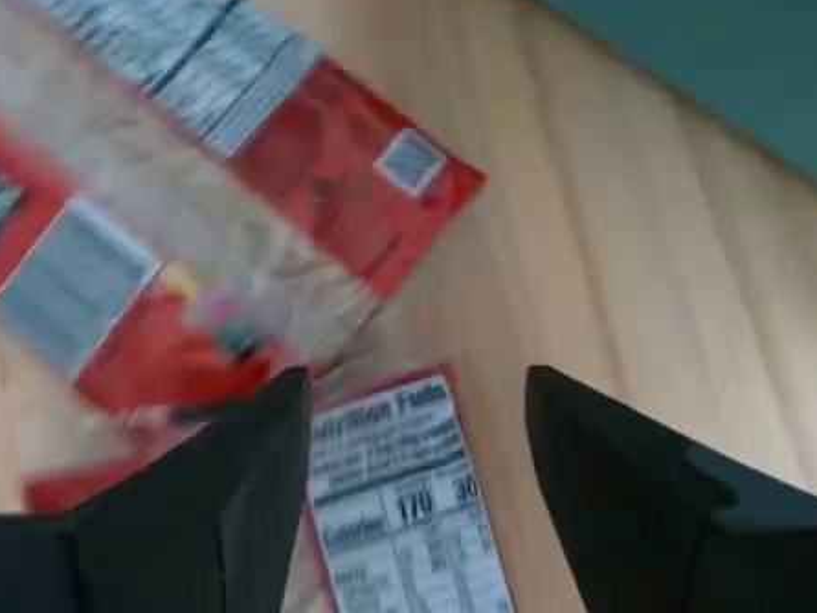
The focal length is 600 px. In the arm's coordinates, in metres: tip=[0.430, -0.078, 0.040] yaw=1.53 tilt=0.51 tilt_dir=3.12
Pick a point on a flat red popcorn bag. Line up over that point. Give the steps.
Flat red popcorn bag: at (382, 457)
Going straight down, the gripper lands at: (412, 385)
Error right in the image ≈ -0.007 m
Error up in the image ≈ -0.017 m
Image right, in the arm's axes = (cos(yaw), sin(yaw)) = (cos(1.53), sin(1.53)) = (0.041, 0.999)
Image up, in the arm's axes = (-sin(yaw), cos(yaw)) = (-0.999, 0.041)
Move = error right * image right + error up * image up = -0.007 * (0.041, 0.999) + (-0.017) * (-0.999, 0.041) = (0.017, -0.008) m
Goal = tip + move = (0.430, -0.078) + (0.017, -0.008) = (0.447, -0.086) m
Distance to move = sqrt(0.017^2 + (-0.008)^2) = 0.019 m
Lined up already (within 0.02 m)? 0.019 < 0.02, so yes
